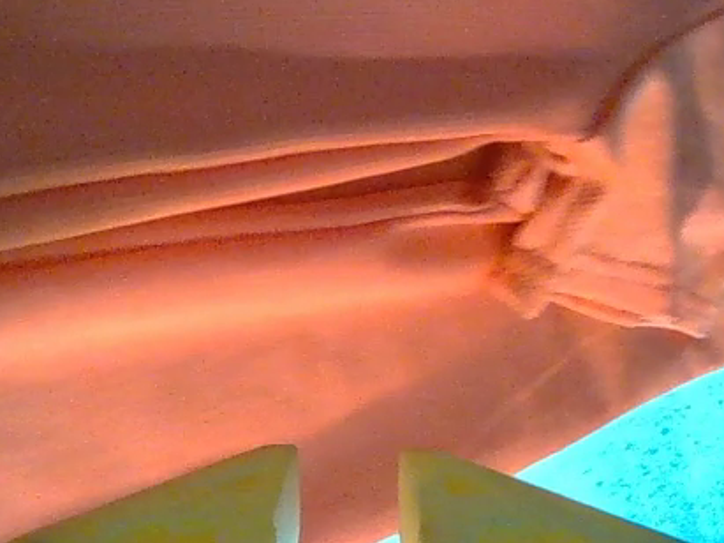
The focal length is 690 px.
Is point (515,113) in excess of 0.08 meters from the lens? yes
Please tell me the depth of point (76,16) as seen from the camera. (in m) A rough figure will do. Around 0.11 meters.
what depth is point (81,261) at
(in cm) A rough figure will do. Point (81,261) sits about 12 centimeters away.
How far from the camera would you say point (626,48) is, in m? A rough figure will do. I'd estimate 0.18 meters.
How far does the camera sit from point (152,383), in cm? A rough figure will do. The camera is 14 centimeters from point (152,383).
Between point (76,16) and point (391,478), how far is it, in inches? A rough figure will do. approx 6 inches
